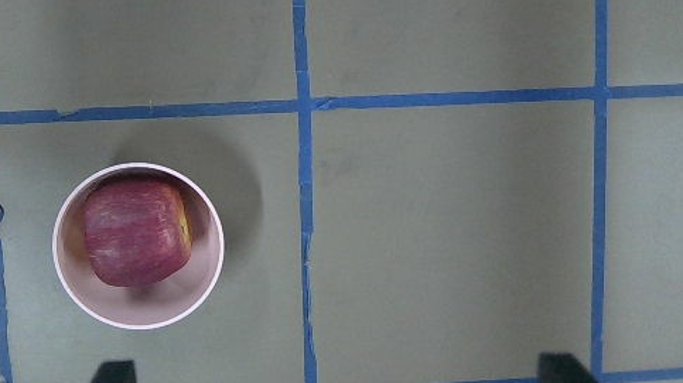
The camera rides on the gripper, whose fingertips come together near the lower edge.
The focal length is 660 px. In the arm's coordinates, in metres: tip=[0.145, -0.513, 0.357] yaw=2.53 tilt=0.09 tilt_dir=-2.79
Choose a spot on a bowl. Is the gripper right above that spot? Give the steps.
Bowl: at (150, 307)
Spot straight below the gripper: (281, 195)
Gap right in the picture: about -0.100 m
Gap up in the picture: about -0.077 m
Picture right, in the arm's axes = (cos(yaw), sin(yaw)) = (cos(2.53), sin(2.53)) = (-0.819, 0.574)
Picture up, in the arm's axes = (-sin(yaw), cos(yaw)) = (-0.574, -0.819)
Move = gap right * picture right + gap up * picture up = -0.100 * (-0.819, 0.574) + (-0.077) * (-0.574, -0.819) = (0.126, 0.006) m
Target = tip + move = (0.145, -0.513) + (0.126, 0.006) = (0.271, -0.507) m
Distance to move = sqrt(0.126^2 + 0.006^2) = 0.126 m
Lined up (within 0.02 m)? 0.126 >= 0.02, so no
